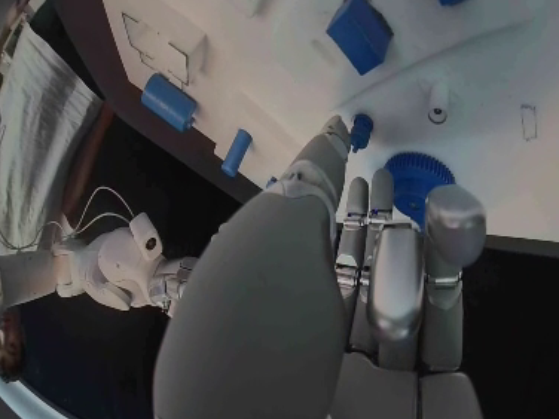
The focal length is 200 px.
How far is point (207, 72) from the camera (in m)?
0.145
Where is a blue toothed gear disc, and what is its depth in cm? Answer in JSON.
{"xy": [422, 183], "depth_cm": 13.0}
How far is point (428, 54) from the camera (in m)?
0.064
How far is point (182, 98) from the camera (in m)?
0.181
